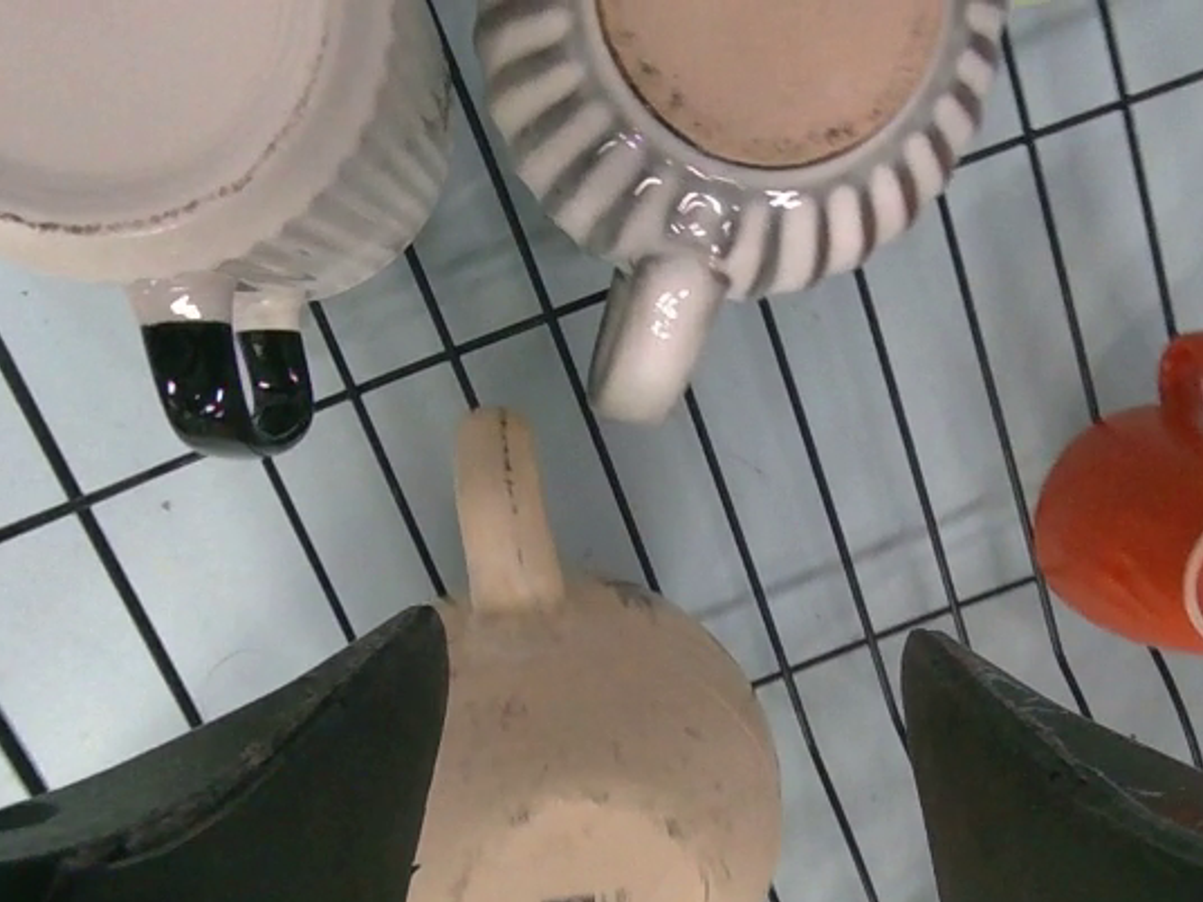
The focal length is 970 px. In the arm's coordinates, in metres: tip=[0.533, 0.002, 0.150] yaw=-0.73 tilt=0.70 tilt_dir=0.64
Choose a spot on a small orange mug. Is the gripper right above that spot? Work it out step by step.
Small orange mug: pixel (1186, 532)
Going straight down, the gripper lands at: (600, 514)
Offset right in the image ≈ 0.128 m
Offset up in the image ≈ 0.004 m
Image right, in the arm's axes = (cos(yaw), sin(yaw)) = (cos(-0.73), sin(-0.73)) = (0.745, -0.667)
Image up, in the arm's axes = (-sin(yaw), cos(yaw)) = (0.667, 0.745)
Move = offset right * image right + offset up * image up = 0.128 * (0.745, -0.667) + 0.004 * (0.667, 0.745) = (0.098, -0.082) m
New position = tip + move = (0.533, 0.002) + (0.098, -0.082) = (0.631, -0.080) m
Length of the move = sqrt(0.098^2 + (-0.082)^2) = 0.128 m
Lined up (within 0.02 m)? 0.128 >= 0.02, so no
